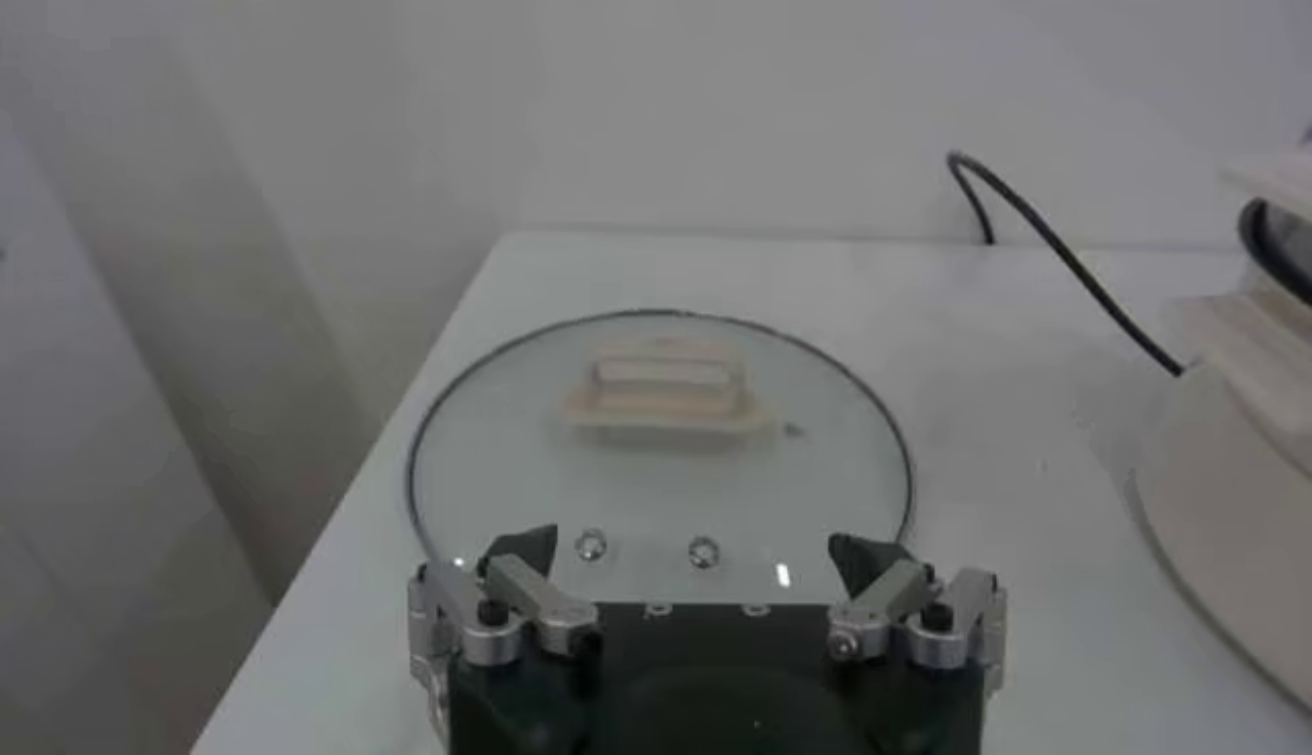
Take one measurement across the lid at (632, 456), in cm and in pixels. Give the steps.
True size: about 27.6 cm
Opposite edges: (413, 456), (907, 456)
Size in the image = 907 - 413 = 494 px
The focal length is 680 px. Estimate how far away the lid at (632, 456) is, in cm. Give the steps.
Distance from the camera = focal length * true size / size in the image = 680 * 27.6 / 494 = 38.0 cm
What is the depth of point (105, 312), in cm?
51.4
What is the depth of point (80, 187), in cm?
60.0
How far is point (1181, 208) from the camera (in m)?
0.593
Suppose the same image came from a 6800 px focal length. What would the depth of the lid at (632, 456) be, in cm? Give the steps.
Distance from the camera = focal length * true size / size in the image = 6800 * 27.6 / 494 = 379.9 cm
